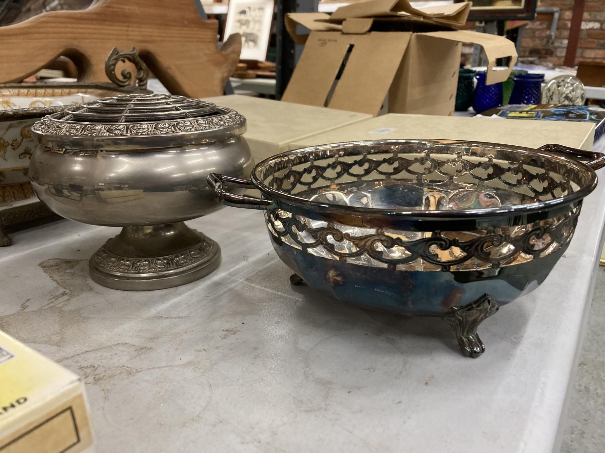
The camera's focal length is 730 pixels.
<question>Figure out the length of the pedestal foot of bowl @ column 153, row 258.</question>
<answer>About 9.3 cm.</answer>
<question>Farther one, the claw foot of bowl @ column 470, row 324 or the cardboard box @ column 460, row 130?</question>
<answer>The cardboard box.</answer>
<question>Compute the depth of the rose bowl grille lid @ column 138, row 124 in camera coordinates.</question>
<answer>About 47.0 cm.</answer>
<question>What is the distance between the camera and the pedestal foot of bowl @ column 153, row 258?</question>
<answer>About 51.5 cm.</answer>
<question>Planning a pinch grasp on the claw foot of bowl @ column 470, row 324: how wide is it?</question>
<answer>About 2.1 cm.</answer>
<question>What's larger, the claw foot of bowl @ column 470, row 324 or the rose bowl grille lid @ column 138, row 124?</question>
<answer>The rose bowl grille lid.</answer>
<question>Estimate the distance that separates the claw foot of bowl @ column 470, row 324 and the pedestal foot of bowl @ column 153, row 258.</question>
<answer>About 22.3 cm.</answer>
